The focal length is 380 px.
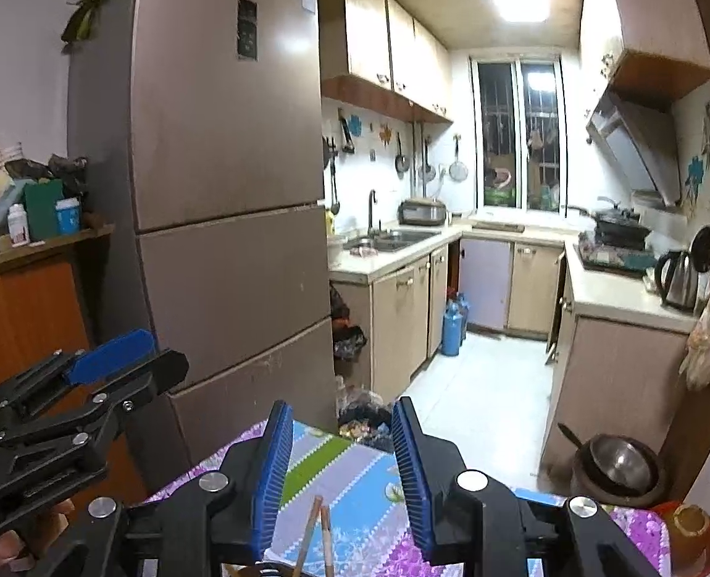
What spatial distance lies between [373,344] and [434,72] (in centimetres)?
204.4

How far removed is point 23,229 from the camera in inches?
22.49

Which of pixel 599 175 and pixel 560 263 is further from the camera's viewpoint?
pixel 599 175

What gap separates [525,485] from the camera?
1.317 metres

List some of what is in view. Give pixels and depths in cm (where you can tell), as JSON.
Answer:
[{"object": "dark pot", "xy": [620, 469], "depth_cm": 100.3}, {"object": "orange bowl", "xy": [688, 531]}, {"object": "floral tablecloth", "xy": [361, 513], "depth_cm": 48.3}, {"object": "tall fridge", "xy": [219, 196], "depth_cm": 76.6}]

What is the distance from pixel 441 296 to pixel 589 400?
1.341 meters

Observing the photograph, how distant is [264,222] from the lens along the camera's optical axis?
0.884 meters

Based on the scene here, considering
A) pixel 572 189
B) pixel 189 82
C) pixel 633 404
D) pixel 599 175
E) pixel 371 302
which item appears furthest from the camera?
pixel 572 189

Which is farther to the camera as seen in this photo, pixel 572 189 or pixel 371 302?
pixel 572 189

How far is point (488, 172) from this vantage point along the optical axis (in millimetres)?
3027

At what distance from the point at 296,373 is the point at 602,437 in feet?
3.709

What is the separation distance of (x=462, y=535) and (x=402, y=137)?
313.2 centimetres

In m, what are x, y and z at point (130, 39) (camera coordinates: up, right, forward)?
(0.496, -0.429, 0.529)

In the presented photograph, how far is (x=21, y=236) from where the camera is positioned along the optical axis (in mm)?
570

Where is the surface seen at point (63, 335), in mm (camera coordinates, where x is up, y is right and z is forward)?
(-101, -691, 706)

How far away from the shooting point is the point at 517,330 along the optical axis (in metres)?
2.713

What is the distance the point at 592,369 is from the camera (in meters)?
1.147

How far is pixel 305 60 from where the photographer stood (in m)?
0.902
